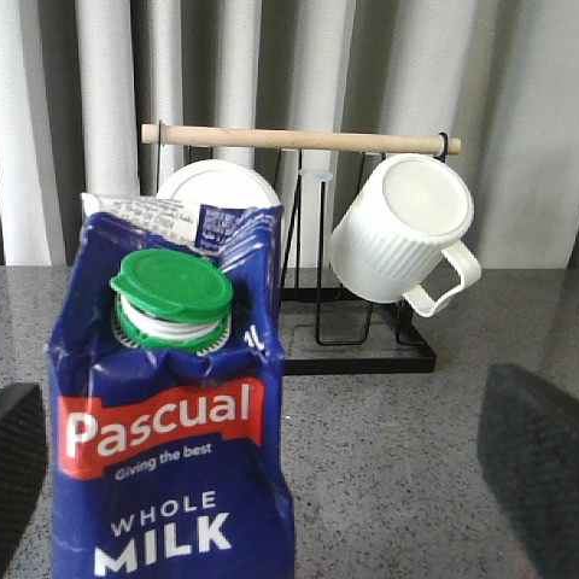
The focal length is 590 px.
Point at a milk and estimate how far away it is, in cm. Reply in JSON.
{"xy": [173, 472], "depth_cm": 15.5}
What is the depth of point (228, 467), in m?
0.161
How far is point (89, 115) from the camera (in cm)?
55.2
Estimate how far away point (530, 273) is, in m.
0.698
